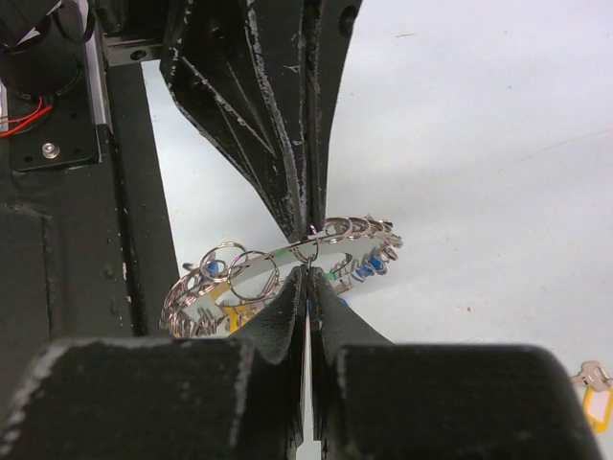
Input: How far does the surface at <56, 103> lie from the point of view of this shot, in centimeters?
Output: about 35.6 centimeters
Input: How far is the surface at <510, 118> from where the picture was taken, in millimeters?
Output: about 445 millimeters
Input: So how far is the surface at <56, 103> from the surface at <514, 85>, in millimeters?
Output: about 515 millimeters
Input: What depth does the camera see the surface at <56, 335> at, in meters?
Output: about 0.293 meters
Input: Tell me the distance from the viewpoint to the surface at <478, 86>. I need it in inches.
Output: about 17.9 inches
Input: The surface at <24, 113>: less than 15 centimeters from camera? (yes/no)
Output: no
